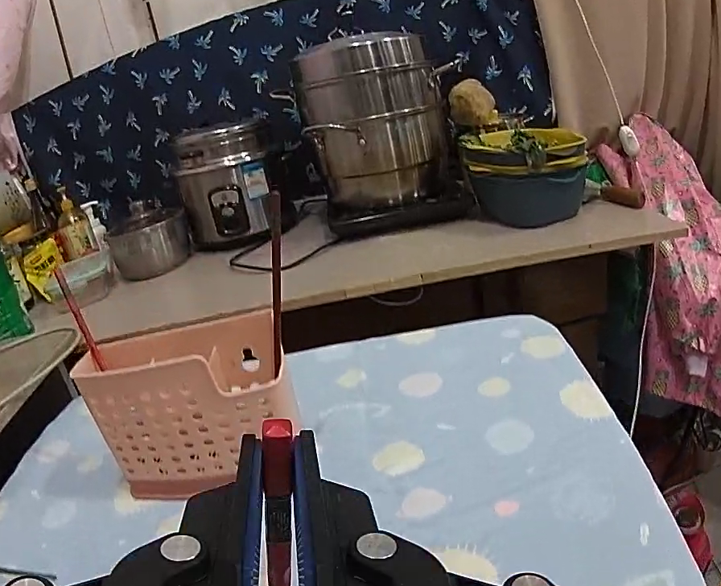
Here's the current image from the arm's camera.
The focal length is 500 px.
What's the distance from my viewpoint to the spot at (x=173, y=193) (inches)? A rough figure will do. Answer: The spot at (x=173, y=193) sits about 50 in away.
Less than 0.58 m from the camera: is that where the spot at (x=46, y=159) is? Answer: no
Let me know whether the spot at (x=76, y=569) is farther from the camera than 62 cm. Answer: no
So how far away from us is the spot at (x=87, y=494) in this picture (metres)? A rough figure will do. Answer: 0.43 m.
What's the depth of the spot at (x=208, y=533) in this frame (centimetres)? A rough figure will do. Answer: Depth: 8 cm.
